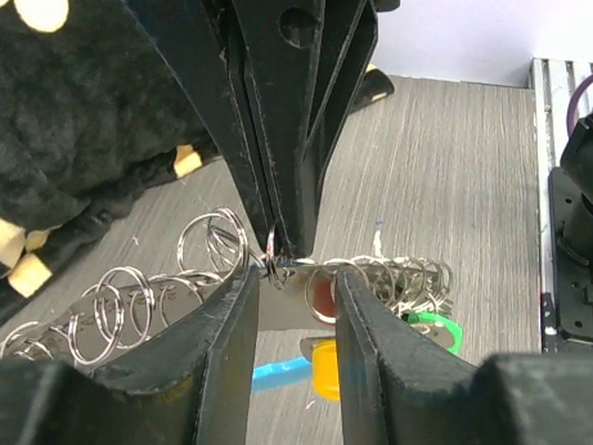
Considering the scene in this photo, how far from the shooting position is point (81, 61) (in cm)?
43.5

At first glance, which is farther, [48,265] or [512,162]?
[512,162]

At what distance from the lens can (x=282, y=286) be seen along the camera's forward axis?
15.8 centimetres

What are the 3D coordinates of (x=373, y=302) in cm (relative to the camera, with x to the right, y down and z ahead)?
(1.7, 1.8, 11.4)

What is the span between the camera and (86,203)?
0.508 m

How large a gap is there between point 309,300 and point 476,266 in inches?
13.93

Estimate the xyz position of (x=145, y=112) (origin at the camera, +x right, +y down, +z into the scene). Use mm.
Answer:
(-147, -107, 491)

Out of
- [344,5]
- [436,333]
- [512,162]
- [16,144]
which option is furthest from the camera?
[512,162]

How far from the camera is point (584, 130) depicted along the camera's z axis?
0.376m

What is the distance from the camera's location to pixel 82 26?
0.431 meters

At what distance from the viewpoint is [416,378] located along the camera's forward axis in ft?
0.232

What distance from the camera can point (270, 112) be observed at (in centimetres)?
12.2

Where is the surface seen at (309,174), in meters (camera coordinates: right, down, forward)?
(0.004, -0.014, 0.149)

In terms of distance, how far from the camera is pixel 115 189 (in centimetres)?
53.4

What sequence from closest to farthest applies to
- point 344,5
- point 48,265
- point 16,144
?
point 344,5, point 16,144, point 48,265

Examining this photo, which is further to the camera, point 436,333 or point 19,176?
point 19,176

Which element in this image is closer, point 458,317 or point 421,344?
point 421,344

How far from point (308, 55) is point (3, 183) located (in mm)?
395

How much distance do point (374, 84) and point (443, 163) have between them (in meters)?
0.151

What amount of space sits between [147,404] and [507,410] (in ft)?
0.096

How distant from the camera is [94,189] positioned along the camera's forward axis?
51.7 centimetres

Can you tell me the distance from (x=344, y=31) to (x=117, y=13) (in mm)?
374

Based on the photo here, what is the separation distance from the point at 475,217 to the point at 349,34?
41.1 centimetres
